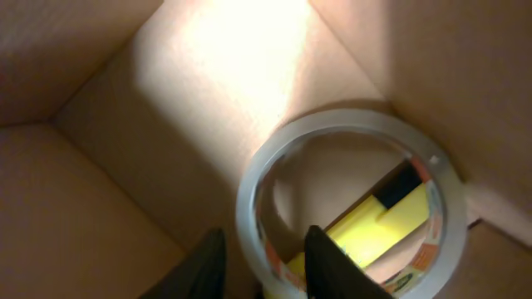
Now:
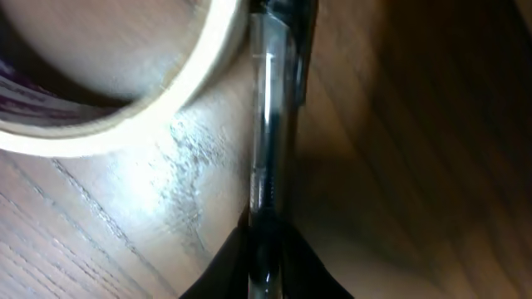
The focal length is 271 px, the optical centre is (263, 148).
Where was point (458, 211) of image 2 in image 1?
out of view
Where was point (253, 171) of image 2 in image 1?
out of view
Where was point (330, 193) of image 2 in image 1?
out of view
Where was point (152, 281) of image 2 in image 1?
out of view
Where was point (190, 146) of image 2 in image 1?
out of view
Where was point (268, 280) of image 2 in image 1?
out of view
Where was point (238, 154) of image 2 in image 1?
out of view
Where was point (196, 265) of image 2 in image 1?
out of view
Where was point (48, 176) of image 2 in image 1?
out of view
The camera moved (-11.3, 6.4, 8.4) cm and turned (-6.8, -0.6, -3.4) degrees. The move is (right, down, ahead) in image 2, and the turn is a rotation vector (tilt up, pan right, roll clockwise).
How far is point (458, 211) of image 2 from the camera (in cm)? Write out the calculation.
Match in image 1: out of view, so can't triangulate
Depth by eye ≈ 8.7 cm
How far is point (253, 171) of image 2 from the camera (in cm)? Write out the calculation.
Match in image 1: out of view, so can't triangulate
Depth by eye ≈ 8.4 cm
